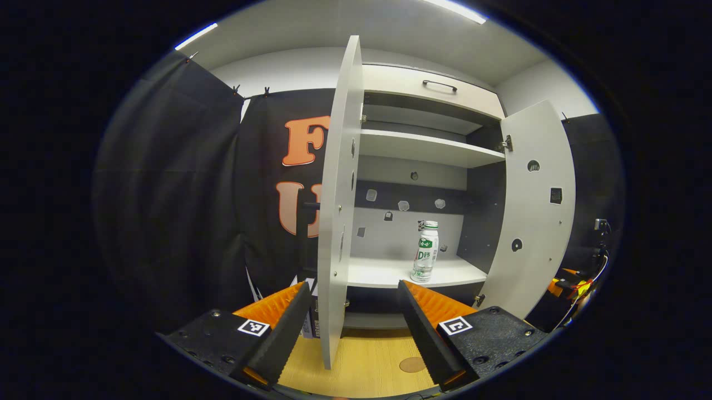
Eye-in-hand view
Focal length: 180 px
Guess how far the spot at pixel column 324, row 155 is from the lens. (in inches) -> approximately 34.4 inches
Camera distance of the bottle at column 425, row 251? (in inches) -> approximately 17.2 inches
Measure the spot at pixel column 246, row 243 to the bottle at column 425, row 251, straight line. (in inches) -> approximately 35.0 inches
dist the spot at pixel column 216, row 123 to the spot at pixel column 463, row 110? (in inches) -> approximately 44.1 inches
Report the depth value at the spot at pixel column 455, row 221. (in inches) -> approximately 27.4 inches
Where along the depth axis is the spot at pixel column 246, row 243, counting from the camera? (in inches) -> approximately 32.7 inches
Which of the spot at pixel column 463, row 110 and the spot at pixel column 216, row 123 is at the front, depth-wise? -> the spot at pixel column 463, row 110
